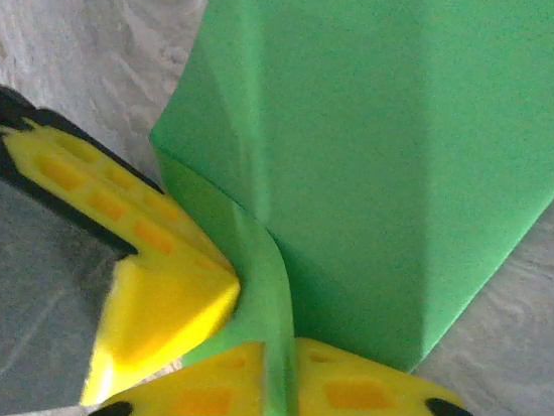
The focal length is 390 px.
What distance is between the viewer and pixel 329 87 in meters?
0.088

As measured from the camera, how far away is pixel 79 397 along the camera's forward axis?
79mm

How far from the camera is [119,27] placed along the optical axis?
0.139m

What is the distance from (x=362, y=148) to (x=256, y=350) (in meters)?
0.048

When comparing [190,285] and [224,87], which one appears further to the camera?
[224,87]

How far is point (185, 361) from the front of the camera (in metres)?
0.118

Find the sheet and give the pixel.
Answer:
[375,149]

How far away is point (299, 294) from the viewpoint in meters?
0.093

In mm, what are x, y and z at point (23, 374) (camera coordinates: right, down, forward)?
(-49, 32, 75)

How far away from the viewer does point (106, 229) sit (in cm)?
7.5

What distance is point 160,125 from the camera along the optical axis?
0.409ft

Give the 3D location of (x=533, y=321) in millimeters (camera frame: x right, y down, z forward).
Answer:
(44, 20, 67)

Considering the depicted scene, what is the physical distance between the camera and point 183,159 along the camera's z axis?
0.117 m

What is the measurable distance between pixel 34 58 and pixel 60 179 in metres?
0.133

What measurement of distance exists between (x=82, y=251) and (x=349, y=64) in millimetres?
66

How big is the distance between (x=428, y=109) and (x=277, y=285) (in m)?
0.050

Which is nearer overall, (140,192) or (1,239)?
(1,239)

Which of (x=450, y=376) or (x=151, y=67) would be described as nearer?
(x=450, y=376)
